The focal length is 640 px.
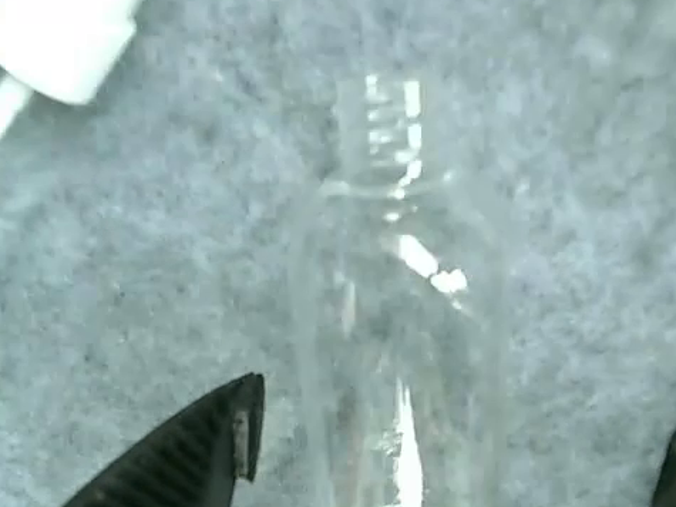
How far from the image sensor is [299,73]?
0.423 feet

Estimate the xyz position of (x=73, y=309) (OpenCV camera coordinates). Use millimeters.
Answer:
(-63, 13, 152)

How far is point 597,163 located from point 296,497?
114mm

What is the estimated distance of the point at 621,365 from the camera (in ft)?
0.512

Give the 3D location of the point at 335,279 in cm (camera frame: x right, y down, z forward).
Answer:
(-0.1, 0.6, 14.8)

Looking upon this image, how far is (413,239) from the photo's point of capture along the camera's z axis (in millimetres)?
143

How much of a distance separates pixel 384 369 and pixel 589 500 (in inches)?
2.75

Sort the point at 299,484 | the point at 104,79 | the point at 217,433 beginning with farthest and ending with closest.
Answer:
1. the point at 299,484
2. the point at 104,79
3. the point at 217,433

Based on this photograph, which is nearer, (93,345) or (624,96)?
(624,96)

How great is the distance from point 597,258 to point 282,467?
3.75 inches

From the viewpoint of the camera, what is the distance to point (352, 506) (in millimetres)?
168

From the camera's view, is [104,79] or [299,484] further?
[299,484]

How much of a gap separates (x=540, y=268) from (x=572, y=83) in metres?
0.040

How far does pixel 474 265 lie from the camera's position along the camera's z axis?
5.74 inches

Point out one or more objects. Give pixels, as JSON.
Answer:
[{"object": "clear bottle", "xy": [402, 361]}]

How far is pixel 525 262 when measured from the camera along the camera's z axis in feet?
0.478

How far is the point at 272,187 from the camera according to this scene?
0.455ft

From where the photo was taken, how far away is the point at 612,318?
0.151 m
